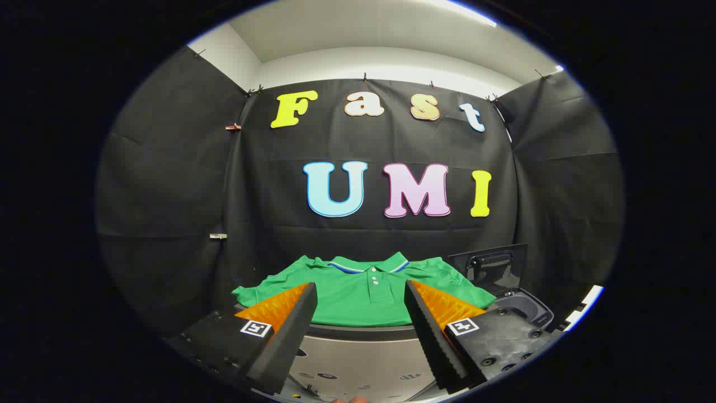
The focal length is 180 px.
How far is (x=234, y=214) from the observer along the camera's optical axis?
0.786 metres

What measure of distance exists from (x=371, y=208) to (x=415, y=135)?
1.713 feet

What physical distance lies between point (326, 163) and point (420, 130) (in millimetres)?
560

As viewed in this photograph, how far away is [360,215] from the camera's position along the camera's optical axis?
2.889ft

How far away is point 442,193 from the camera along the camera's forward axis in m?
0.897

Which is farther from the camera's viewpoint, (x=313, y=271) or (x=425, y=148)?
(x=425, y=148)

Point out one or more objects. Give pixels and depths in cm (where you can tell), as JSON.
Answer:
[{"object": "shirt", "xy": [363, 294], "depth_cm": 26.7}, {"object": "washer", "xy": [517, 305]}]

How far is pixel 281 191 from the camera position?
0.852 m

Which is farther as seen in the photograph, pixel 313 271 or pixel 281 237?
pixel 281 237

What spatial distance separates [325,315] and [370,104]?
1.106 m

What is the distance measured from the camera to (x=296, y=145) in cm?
86.1

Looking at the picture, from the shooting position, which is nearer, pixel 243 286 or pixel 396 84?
pixel 243 286

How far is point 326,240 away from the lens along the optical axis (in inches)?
34.16

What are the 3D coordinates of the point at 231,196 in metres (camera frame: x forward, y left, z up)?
(0.780, 0.681, 0.077)

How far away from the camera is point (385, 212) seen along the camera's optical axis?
88.8 centimetres

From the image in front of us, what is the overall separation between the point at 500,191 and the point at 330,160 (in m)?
1.026

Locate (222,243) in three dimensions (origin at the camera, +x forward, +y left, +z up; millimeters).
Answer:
(743, 729, -206)

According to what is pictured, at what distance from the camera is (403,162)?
899 millimetres
